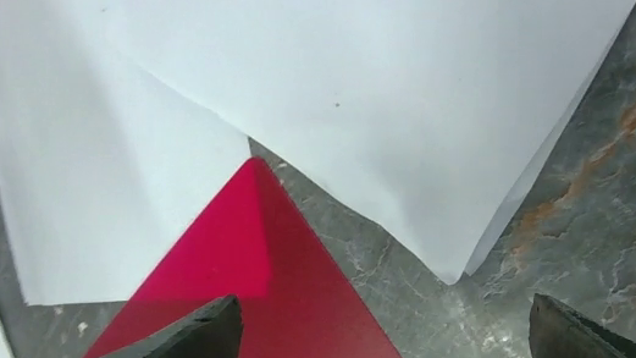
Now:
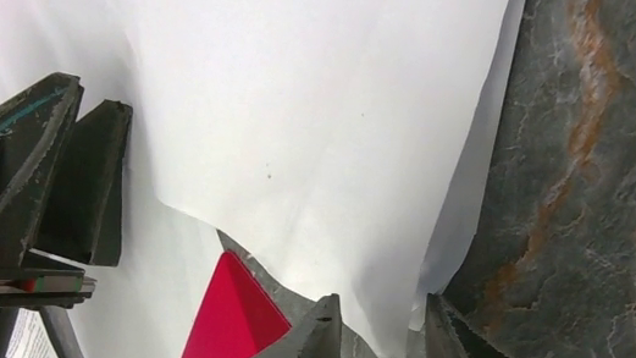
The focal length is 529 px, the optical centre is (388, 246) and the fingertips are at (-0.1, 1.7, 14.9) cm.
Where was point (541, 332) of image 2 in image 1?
[562, 256]
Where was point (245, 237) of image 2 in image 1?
[288, 151]
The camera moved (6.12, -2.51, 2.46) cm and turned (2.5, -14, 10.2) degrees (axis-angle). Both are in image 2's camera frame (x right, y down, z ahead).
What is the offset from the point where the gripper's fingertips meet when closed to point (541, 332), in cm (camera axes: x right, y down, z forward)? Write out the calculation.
Match in image 1: (562, 256)
Lens distortion: small
Without the rotation = (562, 256) rotated by (-2.5, 14, -10.2) degrees = (722, 234)
Shift in x = 722 - 541 = 181 px
Pixels from centre = 722 - 388 = 334 px
Depth = (focal length * move right - pixels from centre * move ahead) / shift = (529 * 6.12 - 334 * 2.46) / 181 = (3237.48 - 821.64) / 181 = 2415.84 / 181 = 13.3 cm
Right of the camera = (x - centre x) * depth / focal length = (541 - 388) * 13.3 / 529 = 3.8 cm
Down from the camera = (y - centre y) * depth / focal length = (332 - 246) * 13.3 / 529 = 2.2 cm
From the fingertips = (right, down, depth) - fingertips = (3.8, 2.2, 13.3) - (-0.1, 1.7, 14.9) = (3.9, 0.5, -1.6) cm
Is that point where the fingertips would close? maybe
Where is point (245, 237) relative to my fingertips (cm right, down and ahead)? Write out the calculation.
Match in image 1: (288, 151)
Lens distortion: small
Without the rotation = (288, 151) rotated by (-2.5, 14, -10.2) degrees = (405, 184)
Shift in x = 405 - 245 = 160 px
Pixels from centre = 405 - 388 = 17 px
Depth = (focal length * move right - pixels from centre * move ahead) / shift = (529 * 6.12 - 17 * 2.46) / 160 = (3237.48 - 41.82) / 160 = 3195.66 / 160 = 20.0 cm
Right of the camera = (x - centre x) * depth / focal length = (245 - 388) * 20.0 / 529 = -5.4 cm
Down from the camera = (y - centre y) * depth / focal length = (237 - 246) * 20.0 / 529 = -0.3 cm
From the fingertips = (right, down, depth) - fingertips = (-5.4, -0.3, 20.0) - (-0.1, 1.7, 14.9) = (-5.3, -2.0, 5.1) cm
Is that point where the fingertips would close? no
